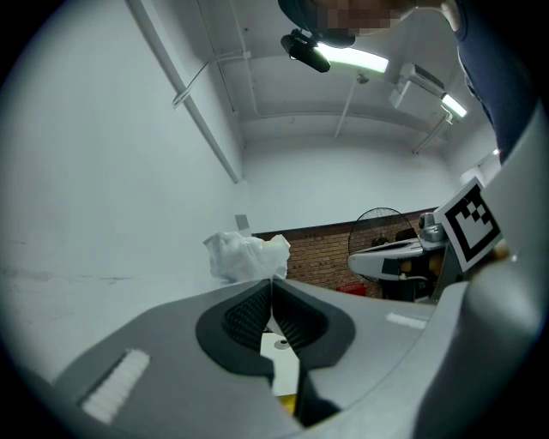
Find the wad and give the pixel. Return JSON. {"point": [247, 256]}
